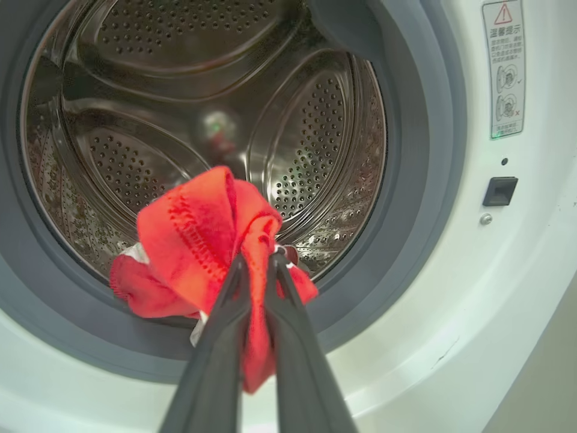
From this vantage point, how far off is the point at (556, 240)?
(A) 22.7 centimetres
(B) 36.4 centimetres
(A)
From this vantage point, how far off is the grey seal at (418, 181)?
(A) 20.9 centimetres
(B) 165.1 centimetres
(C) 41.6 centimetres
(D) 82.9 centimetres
(A)
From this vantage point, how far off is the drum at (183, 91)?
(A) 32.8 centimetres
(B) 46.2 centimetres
(B)
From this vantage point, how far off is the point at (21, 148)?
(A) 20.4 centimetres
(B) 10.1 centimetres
(A)
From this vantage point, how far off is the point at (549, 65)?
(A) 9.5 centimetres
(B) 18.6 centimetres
(B)
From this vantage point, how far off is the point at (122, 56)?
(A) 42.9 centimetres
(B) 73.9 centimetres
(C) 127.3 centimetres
(A)
